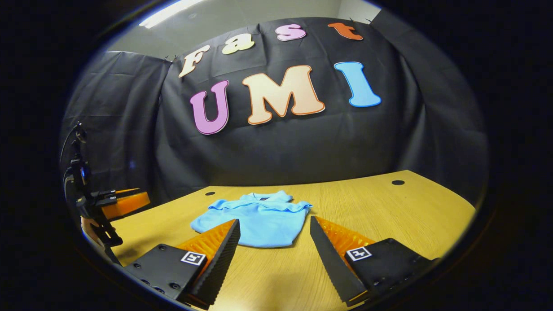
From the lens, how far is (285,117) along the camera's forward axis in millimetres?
631

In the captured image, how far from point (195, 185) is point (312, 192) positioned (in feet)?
2.292

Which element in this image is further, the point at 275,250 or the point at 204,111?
the point at 204,111

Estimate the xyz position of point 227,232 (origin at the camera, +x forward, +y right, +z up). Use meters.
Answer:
(0.107, -0.044, -0.079)

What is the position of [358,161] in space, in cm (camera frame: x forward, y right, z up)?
(57.6, 37.3, -2.8)

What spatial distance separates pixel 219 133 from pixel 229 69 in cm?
43.4

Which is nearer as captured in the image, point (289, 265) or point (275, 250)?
point (289, 265)

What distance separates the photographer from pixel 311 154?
24.65 inches

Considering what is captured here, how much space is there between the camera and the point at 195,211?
1.394 feet

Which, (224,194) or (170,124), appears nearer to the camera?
(224,194)

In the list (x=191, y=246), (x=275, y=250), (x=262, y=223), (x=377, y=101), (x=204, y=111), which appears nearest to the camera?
(x=191, y=246)

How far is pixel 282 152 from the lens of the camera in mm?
658

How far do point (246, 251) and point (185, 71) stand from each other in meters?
1.207

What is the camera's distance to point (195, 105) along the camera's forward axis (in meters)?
0.703

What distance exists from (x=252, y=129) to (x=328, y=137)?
1.180 feet

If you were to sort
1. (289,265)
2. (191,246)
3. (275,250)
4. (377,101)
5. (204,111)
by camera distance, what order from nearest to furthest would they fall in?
(191,246)
(289,265)
(275,250)
(377,101)
(204,111)

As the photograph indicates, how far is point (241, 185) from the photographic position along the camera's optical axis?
2.421 ft

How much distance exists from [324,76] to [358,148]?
0.421m

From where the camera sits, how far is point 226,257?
0.257ft

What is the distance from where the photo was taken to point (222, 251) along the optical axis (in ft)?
0.249

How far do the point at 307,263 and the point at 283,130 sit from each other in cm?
57.8

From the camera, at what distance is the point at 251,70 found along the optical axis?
2.088 ft

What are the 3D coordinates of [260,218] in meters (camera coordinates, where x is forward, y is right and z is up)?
(0.356, -0.043, -0.195)
